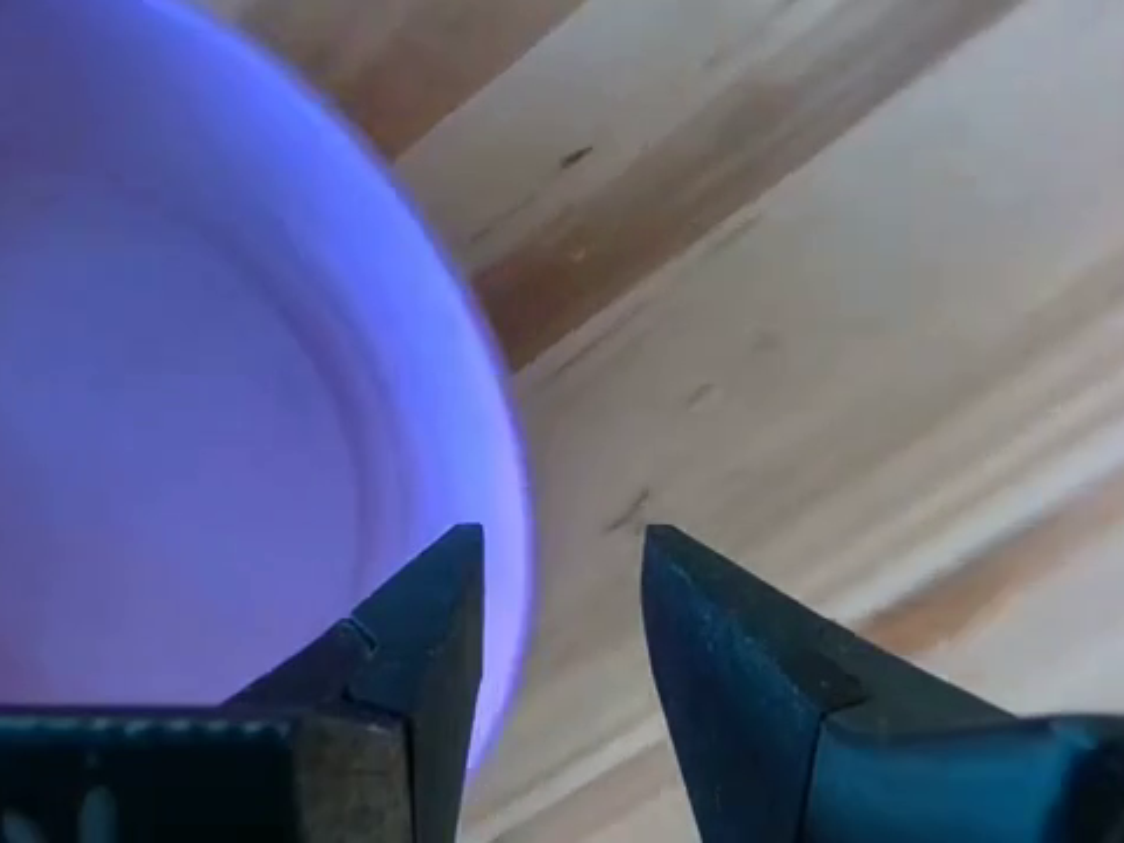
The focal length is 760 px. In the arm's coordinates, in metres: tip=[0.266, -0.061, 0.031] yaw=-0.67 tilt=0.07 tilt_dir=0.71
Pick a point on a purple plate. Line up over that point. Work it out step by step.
Purple plate: pixel (76, 352)
Going straight down, the gripper lands at: (553, 468)
Offset right in the picture ≈ -0.088 m
Offset up in the picture ≈ 0.023 m
Picture right, in the arm's axes = (cos(yaw), sin(yaw)) = (cos(-0.67), sin(-0.67)) = (0.784, -0.621)
Picture up, in the arm's axes = (-sin(yaw), cos(yaw)) = (0.621, 0.784)
Move = offset right × picture right + offset up × picture up = -0.088 × (0.784, -0.621) + 0.023 × (0.621, 0.784) = (-0.055, 0.073) m
Goal = tip + move = (0.266, -0.061) + (-0.055, 0.073) = (0.211, 0.012) m
Length of the move = √((-0.055)² + 0.073²) = 0.091 m
Lined up to begin with (within 0.02 m)? 0.091 ≥ 0.02, so no
